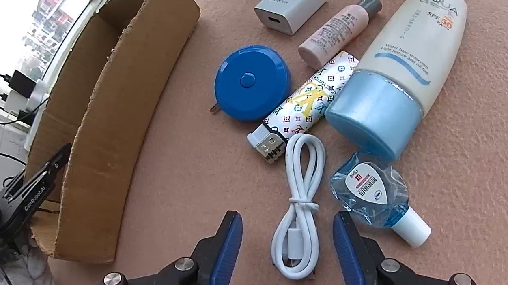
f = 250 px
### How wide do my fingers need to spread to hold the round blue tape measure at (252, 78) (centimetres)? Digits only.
4.9

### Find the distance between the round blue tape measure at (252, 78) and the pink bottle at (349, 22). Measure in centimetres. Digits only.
7.2

